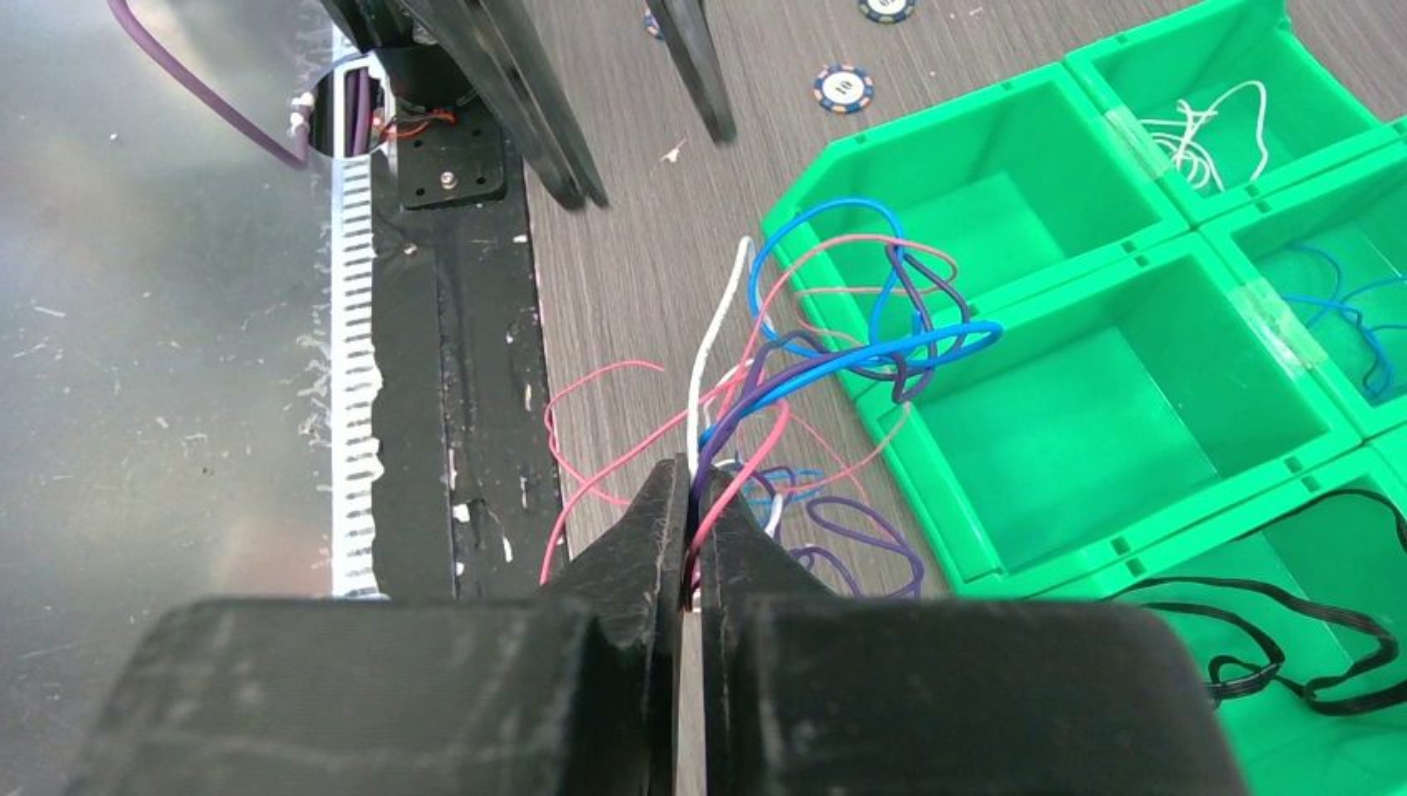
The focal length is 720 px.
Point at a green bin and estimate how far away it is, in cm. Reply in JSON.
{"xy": [1130, 415], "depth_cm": 39.7}
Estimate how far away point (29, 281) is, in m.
0.465
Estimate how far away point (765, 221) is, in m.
0.415
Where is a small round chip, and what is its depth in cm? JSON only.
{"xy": [842, 82], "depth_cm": 49.0}
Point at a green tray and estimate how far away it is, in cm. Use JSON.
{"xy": [1218, 45], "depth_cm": 43.2}
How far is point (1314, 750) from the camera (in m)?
0.316
